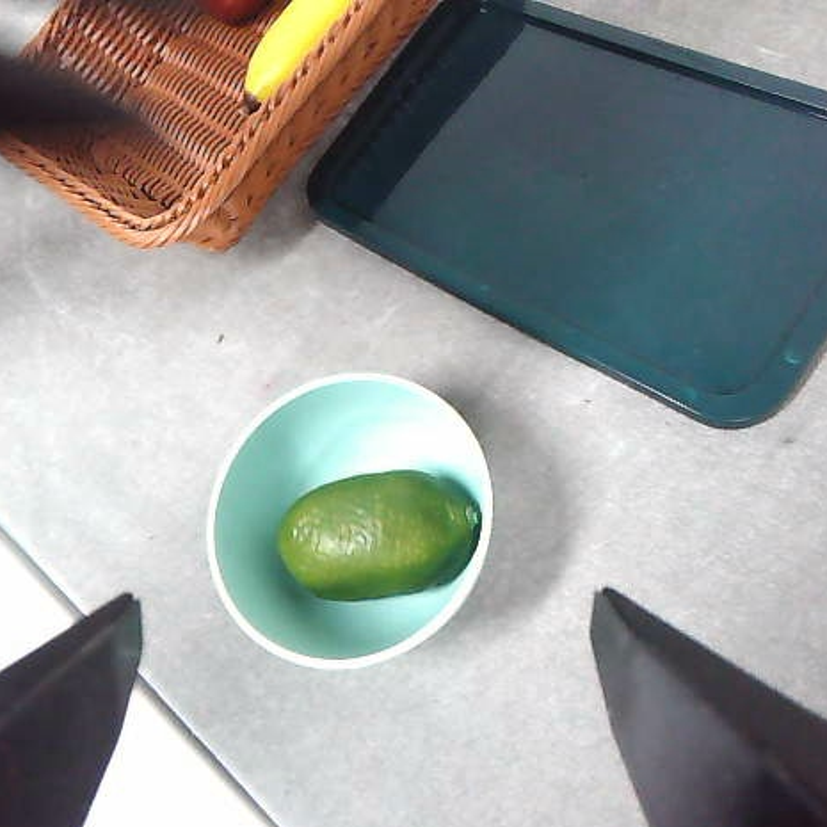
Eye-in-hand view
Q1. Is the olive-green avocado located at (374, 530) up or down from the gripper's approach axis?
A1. down

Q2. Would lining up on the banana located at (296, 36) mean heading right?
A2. no

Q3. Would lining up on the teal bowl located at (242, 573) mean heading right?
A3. no

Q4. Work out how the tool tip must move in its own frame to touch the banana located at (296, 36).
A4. left by 1 inch, up by 4 inches, forward by 14 inches

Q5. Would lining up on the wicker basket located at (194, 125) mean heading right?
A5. no

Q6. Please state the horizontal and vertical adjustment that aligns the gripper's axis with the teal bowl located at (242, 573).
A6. left by 2 inches, down by 4 inches

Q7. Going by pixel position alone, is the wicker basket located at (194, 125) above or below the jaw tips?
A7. above

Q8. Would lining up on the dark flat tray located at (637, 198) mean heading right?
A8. yes

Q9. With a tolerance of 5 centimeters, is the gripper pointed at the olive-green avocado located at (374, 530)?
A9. no

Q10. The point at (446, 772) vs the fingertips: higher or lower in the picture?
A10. lower

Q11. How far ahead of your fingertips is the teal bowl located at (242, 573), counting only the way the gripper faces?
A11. 7 inches

